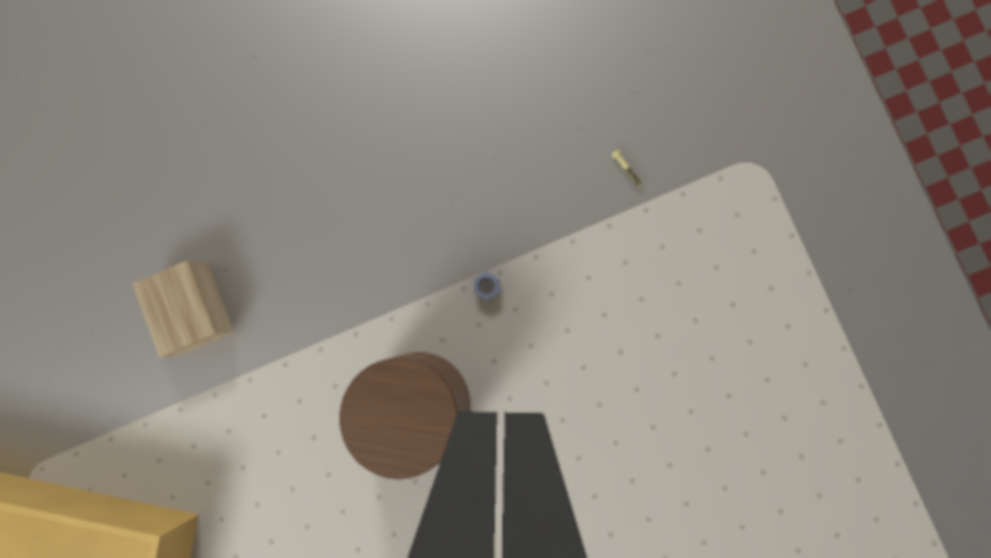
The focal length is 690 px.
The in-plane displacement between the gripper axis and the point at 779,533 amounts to 5.4 in right and 7.1 in down.
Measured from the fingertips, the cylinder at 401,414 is 8.3 in away.
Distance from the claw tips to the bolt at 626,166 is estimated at 10.9 in.
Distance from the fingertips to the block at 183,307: 11.6 in.
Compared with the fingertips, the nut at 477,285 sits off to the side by 0.6 in left.
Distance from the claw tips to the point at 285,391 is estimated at 11.3 in.
